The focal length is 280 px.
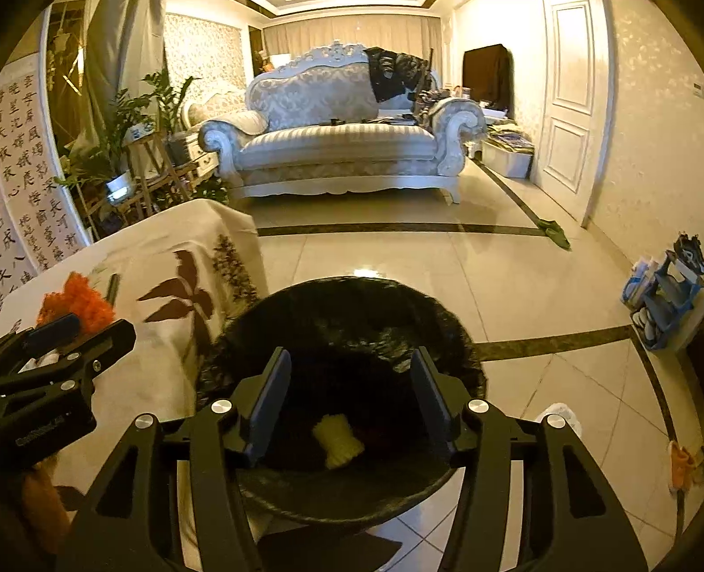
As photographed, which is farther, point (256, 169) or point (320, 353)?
point (256, 169)

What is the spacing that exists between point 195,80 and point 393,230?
333.3 cm

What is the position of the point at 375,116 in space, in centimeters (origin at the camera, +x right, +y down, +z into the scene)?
(18.5, -133.1, 186.3)

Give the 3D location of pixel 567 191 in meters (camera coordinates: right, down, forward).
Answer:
(1.730, -0.759, 1.609)

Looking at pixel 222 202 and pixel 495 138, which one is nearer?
pixel 222 202

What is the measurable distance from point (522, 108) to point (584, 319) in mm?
2366

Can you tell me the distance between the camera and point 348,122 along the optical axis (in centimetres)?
188.6

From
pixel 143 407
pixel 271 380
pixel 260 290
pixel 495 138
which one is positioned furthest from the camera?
pixel 495 138

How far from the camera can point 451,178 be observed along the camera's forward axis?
1639 mm

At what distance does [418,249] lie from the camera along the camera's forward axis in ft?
4.504

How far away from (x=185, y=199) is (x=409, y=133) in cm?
141.7

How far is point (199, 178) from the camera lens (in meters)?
2.270

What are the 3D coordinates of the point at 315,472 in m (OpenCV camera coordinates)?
(-0.041, 0.212, 0.258)

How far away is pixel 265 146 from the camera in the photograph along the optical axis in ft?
5.023

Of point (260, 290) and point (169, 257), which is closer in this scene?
point (169, 257)

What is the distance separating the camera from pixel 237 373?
11.13 inches

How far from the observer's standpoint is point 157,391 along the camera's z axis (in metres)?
0.145

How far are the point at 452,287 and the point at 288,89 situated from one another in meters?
2.000

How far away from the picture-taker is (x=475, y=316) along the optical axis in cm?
100.9

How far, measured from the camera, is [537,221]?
1.549m

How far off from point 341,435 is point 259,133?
6.901 feet

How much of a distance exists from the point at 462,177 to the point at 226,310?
2341 mm

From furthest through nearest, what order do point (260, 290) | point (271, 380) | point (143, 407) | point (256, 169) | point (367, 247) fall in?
point (256, 169) → point (367, 247) → point (260, 290) → point (143, 407) → point (271, 380)
